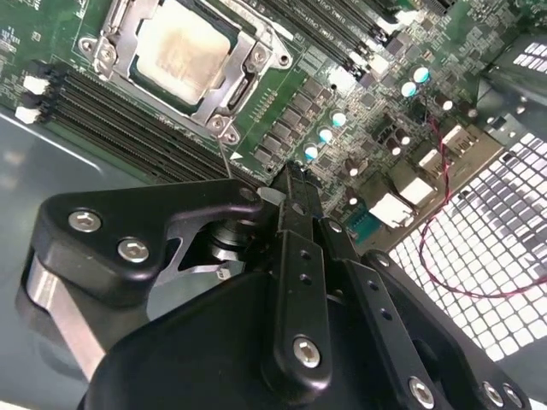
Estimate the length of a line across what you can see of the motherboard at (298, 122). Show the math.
Real span ≈ 26.3 cm
Endpoints: (21, 122), (476, 122)
Apparent span = 476 − 21 = 455 px
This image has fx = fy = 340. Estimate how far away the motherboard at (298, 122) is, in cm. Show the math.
Depth = focal length × real span / apparent span = 340 × 26.3 / 455 = 19.7 cm
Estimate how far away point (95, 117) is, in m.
0.206
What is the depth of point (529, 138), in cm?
16.5
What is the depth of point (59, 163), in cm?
20.3
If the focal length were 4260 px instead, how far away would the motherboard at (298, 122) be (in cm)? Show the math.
Depth = focal length × real span / apparent span = 4260 × 26.3 / 455 = 246.2 cm
